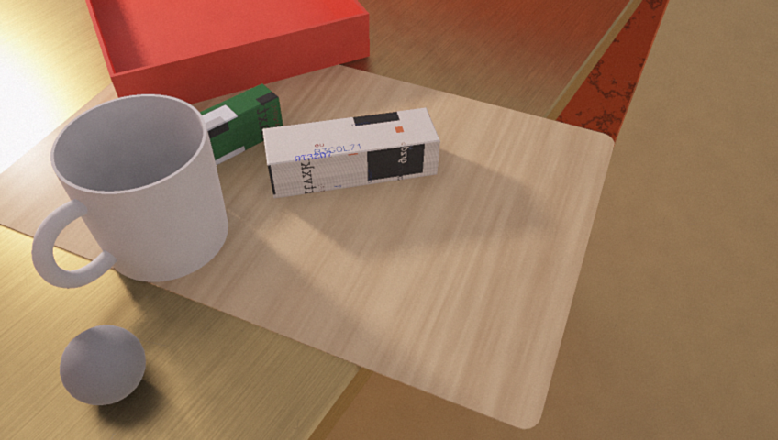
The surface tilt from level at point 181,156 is 88 deg.
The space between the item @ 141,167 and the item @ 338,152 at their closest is 3.2 centimeters.
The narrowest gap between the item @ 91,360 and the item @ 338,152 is 13.1 centimeters.
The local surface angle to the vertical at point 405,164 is 0 deg.
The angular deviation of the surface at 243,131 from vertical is 0 deg.
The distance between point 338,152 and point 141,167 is 12.8 centimeters.
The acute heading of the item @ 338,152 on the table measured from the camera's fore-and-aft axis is 77 deg.
